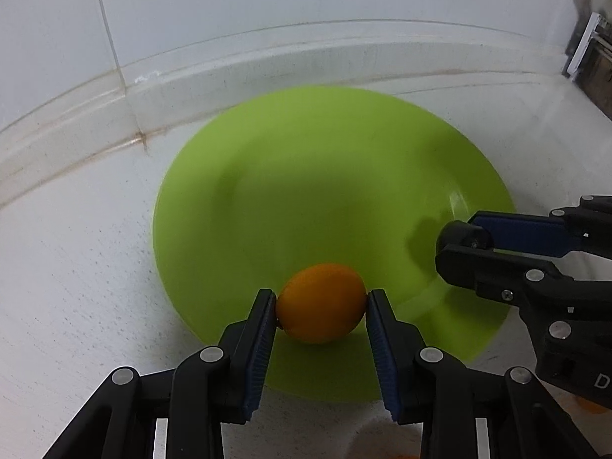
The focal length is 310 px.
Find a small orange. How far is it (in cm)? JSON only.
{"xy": [320, 305], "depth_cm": 10.4}
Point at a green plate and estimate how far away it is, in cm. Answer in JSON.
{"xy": [295, 179], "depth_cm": 19.0}
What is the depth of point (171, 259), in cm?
13.7
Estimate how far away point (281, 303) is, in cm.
10.9
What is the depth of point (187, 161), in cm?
17.6
